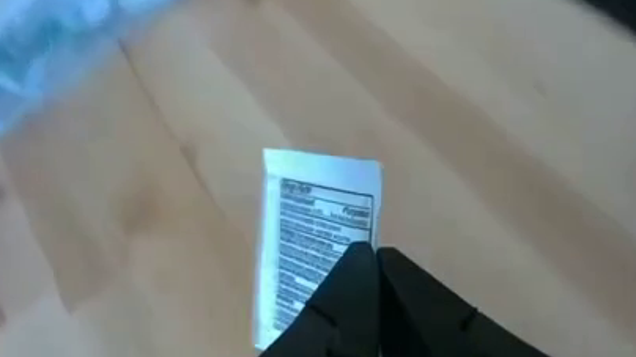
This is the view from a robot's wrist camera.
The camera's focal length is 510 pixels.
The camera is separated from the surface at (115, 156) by 11 inches.
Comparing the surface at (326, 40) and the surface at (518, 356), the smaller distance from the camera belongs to the surface at (518, 356).
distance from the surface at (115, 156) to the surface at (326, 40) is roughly 5 inches
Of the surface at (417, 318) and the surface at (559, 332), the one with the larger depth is the surface at (559, 332).
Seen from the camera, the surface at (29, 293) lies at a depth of 10 inches.
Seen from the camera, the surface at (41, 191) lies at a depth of 11 inches.
